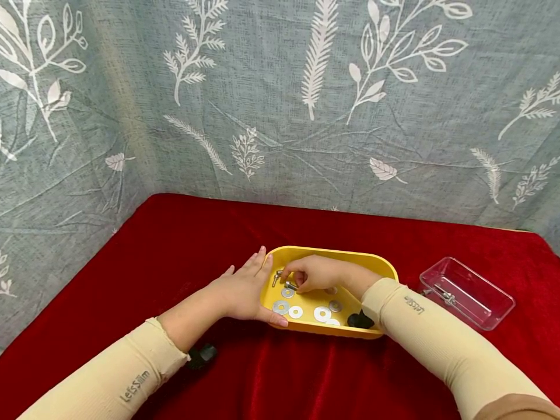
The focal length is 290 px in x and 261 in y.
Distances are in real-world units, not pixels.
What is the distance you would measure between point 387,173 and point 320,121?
201 mm

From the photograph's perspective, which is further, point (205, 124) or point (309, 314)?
point (205, 124)

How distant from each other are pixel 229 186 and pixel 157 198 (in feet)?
0.64

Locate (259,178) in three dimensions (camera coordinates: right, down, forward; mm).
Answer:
(-47, -82, 687)

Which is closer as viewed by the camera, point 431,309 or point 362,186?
point 431,309

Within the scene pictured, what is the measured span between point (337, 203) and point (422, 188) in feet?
0.67

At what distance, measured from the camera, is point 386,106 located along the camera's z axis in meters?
0.52

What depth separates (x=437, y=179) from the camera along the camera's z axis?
2.023 feet

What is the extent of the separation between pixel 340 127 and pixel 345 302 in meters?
0.38

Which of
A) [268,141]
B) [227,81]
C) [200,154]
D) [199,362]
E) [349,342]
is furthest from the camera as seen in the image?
[200,154]

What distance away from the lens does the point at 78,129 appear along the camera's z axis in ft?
1.67

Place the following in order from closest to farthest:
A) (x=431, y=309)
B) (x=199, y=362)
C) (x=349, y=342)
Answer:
1. (x=431, y=309)
2. (x=199, y=362)
3. (x=349, y=342)

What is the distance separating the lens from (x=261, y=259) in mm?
524

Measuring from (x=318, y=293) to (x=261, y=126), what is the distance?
38.1 cm

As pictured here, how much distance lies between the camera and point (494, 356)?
0.30m

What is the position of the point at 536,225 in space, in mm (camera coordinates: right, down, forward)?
(656, 43, 684)

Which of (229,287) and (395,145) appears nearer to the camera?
(229,287)

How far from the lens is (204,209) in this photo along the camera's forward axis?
2.442 ft

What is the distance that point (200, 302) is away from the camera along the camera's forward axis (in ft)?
1.29

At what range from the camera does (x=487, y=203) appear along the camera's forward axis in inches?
25.51

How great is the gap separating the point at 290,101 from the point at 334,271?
0.35m

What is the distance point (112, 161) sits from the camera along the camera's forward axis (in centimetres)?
61.1

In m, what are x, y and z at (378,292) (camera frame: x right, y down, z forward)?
(0.143, 0.133, 0.411)
